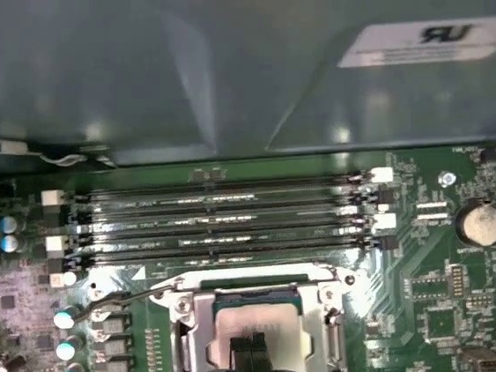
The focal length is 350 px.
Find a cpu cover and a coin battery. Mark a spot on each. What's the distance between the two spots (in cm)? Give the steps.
Cpu cover: at (193, 327), depth ≈ 16.6 cm
Coin battery: at (482, 224), depth ≈ 16.7 cm
Gap in the image plane ≈ 14.8 cm
Depth gap = 16.7 - 16.6 = 0.1 cm
Straight-line distance = √(gap in the image plane² + depth gap²) = √(14.8² + 0.1²) = 14.8 cm
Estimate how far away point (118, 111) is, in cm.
9.7
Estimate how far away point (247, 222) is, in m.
0.170
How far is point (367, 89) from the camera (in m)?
0.085
